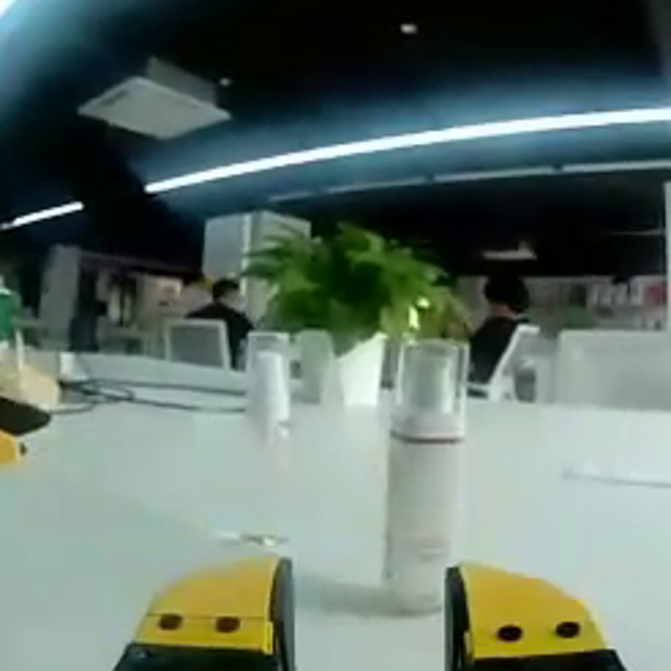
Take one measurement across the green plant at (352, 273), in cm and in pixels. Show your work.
Physical size ≈ 19.7 cm
Endpoints: (345, 224), (362, 340)
Size in the image = √((362 - 345)² + (340 - 224)²) = 117 px
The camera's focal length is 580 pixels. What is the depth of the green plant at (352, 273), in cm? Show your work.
Depth = focal length · physical size / size in the image = 580 · 19.7 / 117 = 97.7 cm
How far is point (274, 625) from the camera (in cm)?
8.1
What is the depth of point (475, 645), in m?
0.07
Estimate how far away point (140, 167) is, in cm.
496.0
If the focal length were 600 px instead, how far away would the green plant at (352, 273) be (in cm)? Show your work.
Depth = focal length · physical size / size in the image = 600 · 19.7 / 117 = 101.0 cm
